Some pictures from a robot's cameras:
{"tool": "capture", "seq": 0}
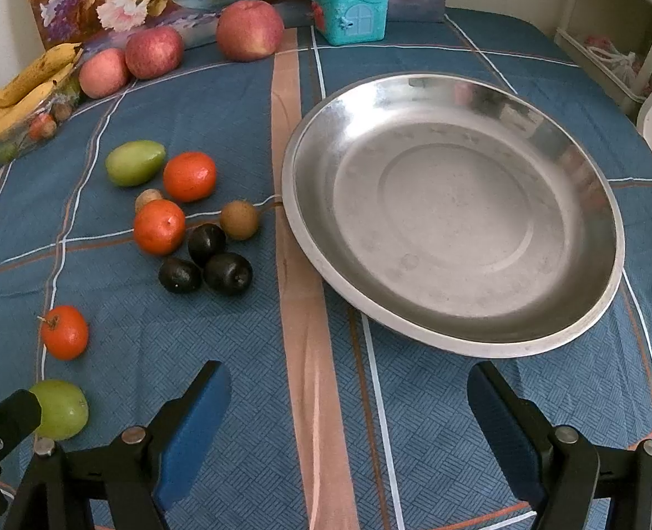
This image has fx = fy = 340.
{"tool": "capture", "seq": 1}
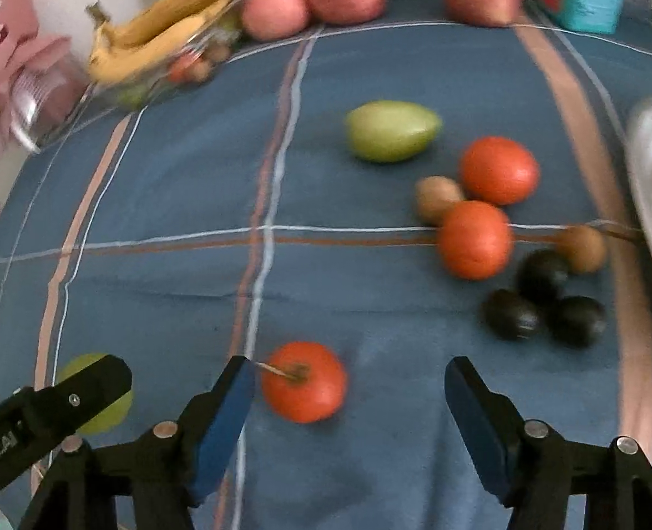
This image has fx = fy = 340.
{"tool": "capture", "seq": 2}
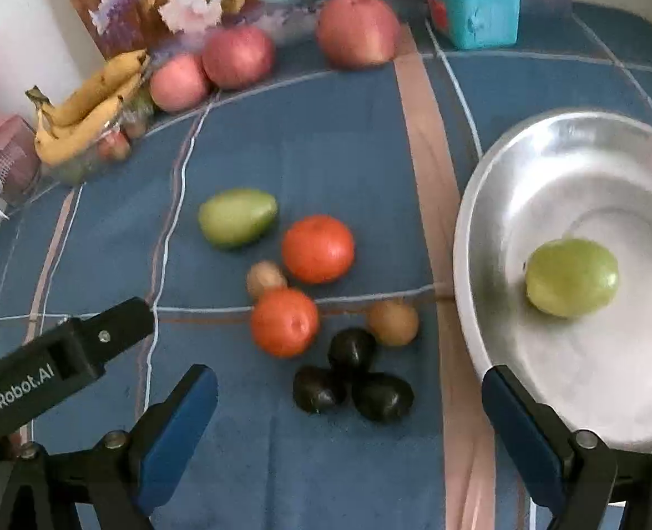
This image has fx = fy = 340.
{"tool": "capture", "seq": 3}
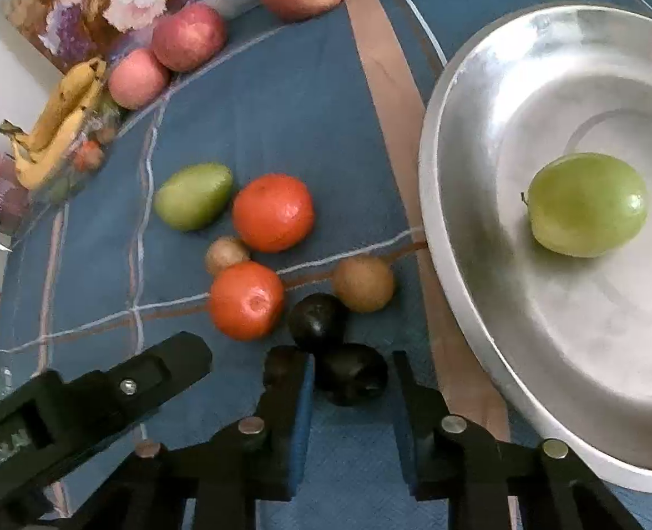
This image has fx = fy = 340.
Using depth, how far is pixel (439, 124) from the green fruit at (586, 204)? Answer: 6.5 centimetres
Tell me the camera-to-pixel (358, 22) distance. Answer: 20.1 centimetres
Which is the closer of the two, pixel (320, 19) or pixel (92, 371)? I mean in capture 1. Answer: Pixel (92, 371)
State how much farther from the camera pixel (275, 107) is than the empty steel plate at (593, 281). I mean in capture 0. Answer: 11.2 centimetres
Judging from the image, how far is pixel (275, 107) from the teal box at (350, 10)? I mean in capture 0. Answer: 16.2 centimetres
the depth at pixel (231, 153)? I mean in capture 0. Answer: 25.4 centimetres
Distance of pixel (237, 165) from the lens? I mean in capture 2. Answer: 26.3 centimetres
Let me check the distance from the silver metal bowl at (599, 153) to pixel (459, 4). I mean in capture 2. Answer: 17.5 centimetres
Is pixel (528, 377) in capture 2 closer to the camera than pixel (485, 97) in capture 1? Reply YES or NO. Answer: YES
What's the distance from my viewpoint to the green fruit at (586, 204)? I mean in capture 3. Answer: 8.9 centimetres
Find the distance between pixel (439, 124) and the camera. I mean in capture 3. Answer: 12.2 centimetres
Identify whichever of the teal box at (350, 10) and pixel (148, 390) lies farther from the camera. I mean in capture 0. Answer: The teal box at (350, 10)
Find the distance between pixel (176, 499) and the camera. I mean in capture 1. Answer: 5.2 centimetres
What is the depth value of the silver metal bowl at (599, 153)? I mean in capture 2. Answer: 16.7 centimetres
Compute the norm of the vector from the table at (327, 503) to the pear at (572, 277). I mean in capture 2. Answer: 16.6 centimetres
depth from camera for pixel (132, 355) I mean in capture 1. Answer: 19.1 centimetres
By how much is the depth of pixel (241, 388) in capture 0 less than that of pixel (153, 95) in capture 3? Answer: 13.4 centimetres
